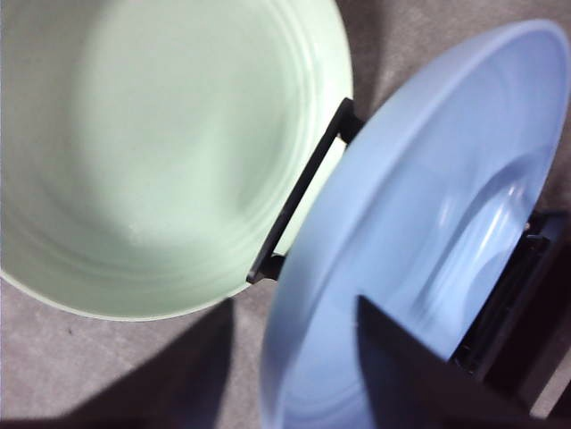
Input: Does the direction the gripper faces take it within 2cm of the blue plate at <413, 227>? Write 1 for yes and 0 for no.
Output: 0
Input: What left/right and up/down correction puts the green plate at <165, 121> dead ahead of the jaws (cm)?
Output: Left 6.4cm, up 4.2cm.
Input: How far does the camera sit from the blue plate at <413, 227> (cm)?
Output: 16.9cm.
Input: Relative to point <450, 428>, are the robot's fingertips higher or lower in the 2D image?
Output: Higher.
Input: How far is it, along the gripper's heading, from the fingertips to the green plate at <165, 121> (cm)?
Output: 10.1cm.
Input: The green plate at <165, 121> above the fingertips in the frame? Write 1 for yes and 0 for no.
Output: 1.
